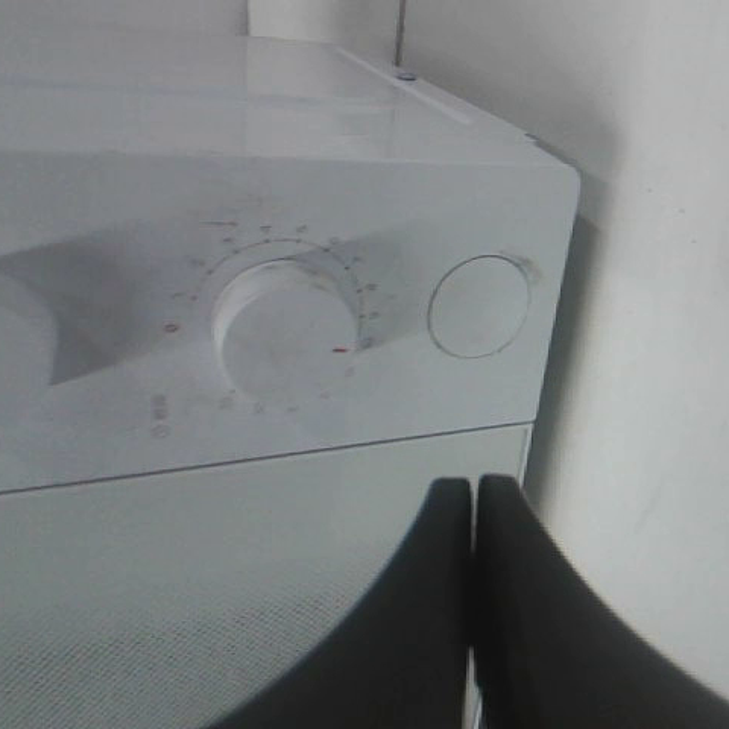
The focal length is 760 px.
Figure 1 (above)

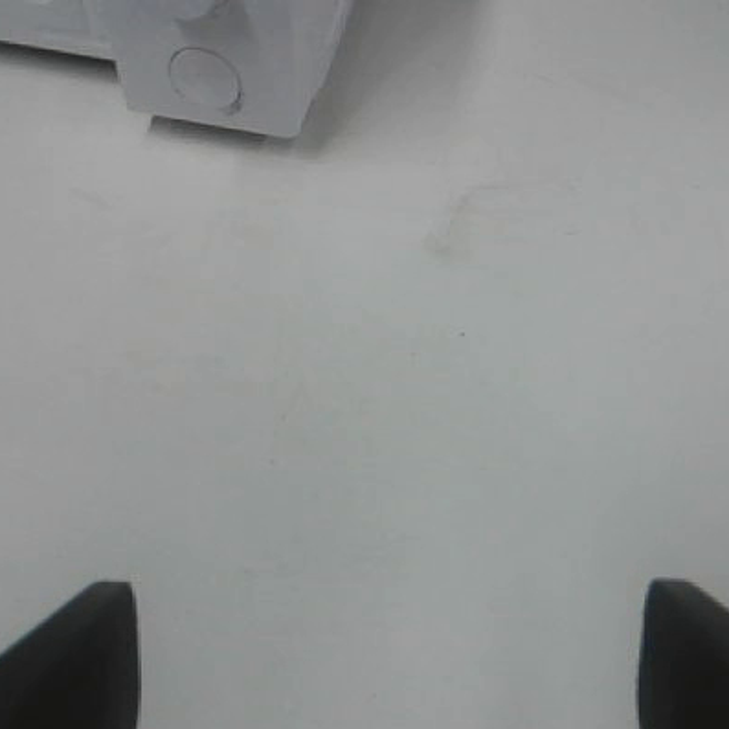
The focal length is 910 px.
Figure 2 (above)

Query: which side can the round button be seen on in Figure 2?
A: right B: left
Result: B
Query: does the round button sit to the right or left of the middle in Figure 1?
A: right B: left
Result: A
